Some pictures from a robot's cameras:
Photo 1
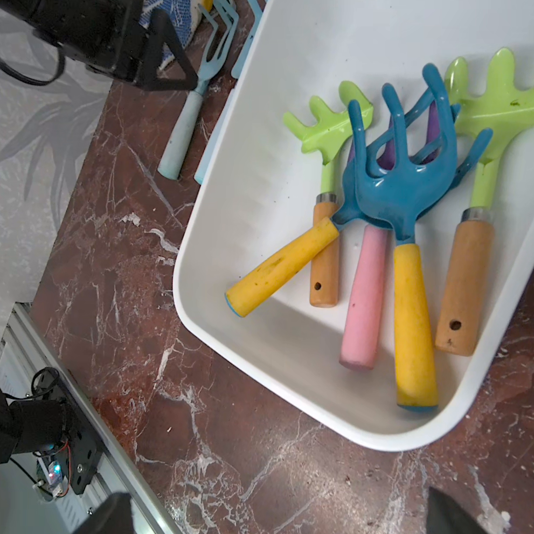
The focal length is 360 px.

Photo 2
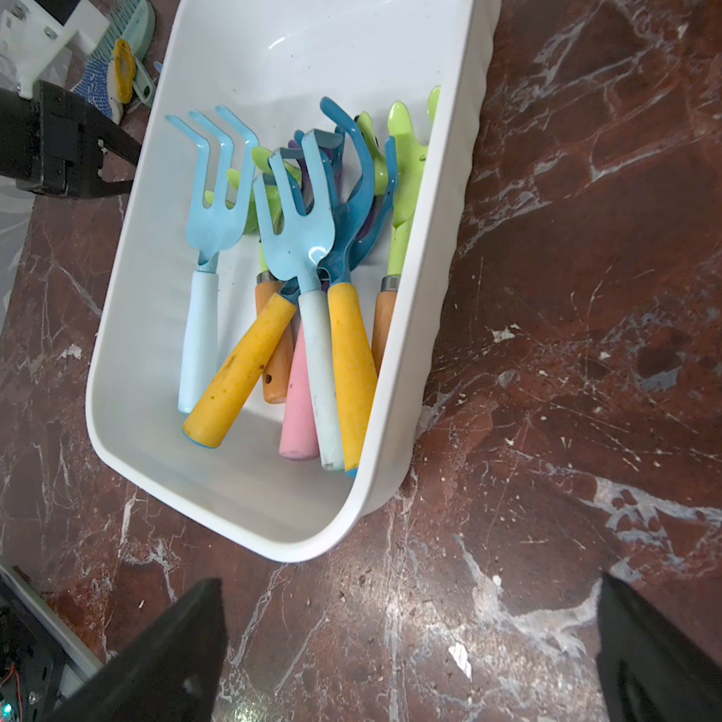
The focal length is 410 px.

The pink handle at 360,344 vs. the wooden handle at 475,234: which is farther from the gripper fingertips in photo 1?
The wooden handle
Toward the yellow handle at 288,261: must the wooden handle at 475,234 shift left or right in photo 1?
Left
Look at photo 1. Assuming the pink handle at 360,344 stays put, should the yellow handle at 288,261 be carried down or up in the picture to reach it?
Down
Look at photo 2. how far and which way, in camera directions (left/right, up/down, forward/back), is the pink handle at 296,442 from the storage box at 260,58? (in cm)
Right by 5.6 cm / down by 28.7 cm / back by 9.4 cm
